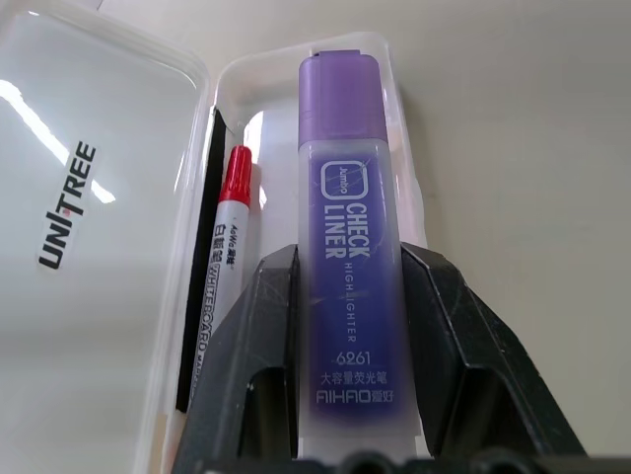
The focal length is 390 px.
the spot at 125,333 z distance from camera - 14 centimeters
the spot at 161,312 camera distance - 15 centimeters
the spot at 214,357 depth value - 6 centimeters
the spot at 42,323 distance from viewpoint - 12 centimeters
the spot at 106,236 camera distance - 14 centimeters
